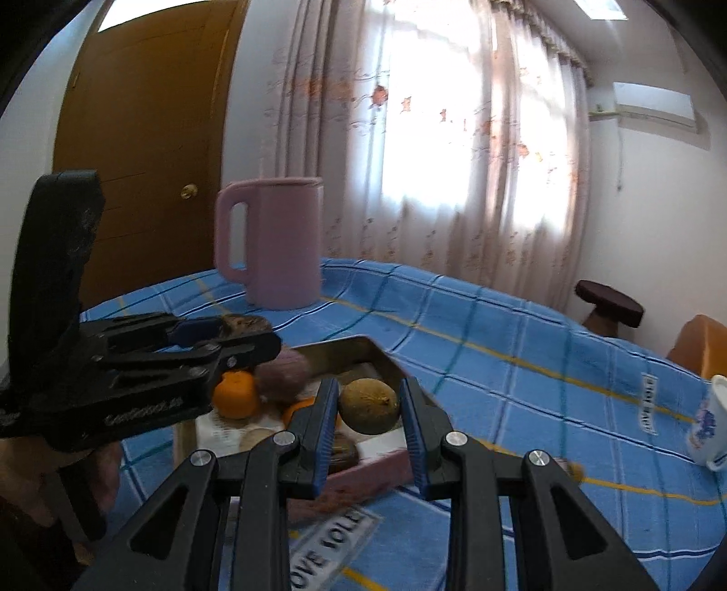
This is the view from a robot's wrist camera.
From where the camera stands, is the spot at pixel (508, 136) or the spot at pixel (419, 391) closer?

The spot at pixel (419, 391) is nearer.

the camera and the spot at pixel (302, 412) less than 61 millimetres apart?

no

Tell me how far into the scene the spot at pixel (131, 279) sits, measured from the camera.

It's roughly 790 millimetres from the lens.

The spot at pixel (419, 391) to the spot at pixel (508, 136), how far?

1649 millimetres or so.

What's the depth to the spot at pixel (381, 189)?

1054 millimetres or so.

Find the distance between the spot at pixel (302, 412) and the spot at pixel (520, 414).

253 millimetres

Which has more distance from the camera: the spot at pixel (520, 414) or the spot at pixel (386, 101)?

I think the spot at pixel (386, 101).

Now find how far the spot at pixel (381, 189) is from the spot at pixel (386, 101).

About 387 millimetres apart.

